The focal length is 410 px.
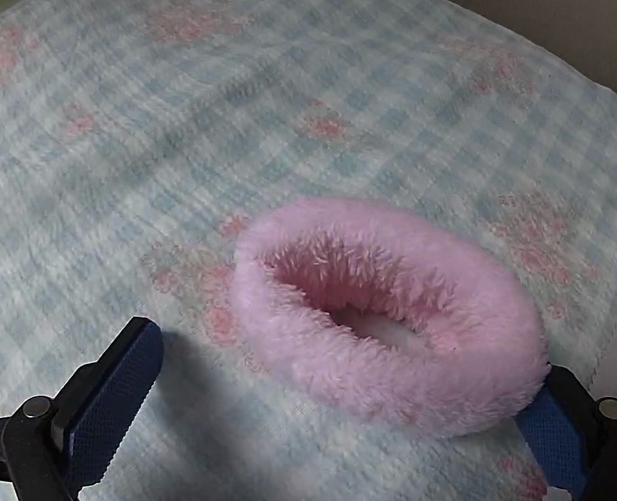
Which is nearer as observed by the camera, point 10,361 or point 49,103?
point 10,361

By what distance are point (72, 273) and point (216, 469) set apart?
8.8cm

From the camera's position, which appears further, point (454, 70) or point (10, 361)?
point (454, 70)

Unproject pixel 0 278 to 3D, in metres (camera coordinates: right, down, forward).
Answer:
(-0.127, 0.015, 0.132)

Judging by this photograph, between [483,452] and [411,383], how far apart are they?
64mm

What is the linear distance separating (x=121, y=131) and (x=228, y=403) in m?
0.124

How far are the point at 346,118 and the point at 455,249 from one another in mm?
95

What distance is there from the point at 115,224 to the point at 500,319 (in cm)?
13.7

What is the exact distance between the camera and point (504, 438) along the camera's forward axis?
11.8 centimetres

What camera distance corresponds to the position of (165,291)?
0.451 ft

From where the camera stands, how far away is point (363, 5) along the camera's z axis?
21.3cm

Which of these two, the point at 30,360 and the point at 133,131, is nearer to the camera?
the point at 30,360

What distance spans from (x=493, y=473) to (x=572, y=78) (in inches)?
8.87

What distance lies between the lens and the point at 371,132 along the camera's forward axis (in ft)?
0.566

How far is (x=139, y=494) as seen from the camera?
106 mm

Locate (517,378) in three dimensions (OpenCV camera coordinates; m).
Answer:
(0.049, 0.032, 0.084)

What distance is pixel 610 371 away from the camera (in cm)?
12.9

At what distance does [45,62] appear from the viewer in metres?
0.182

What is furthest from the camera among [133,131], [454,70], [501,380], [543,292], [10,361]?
[454,70]

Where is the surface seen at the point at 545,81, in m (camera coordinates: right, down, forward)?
(0.139, -0.096, 0.193)

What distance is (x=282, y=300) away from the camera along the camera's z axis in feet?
0.311

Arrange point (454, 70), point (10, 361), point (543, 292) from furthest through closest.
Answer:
point (454, 70) → point (543, 292) → point (10, 361)

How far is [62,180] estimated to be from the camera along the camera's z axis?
152 millimetres
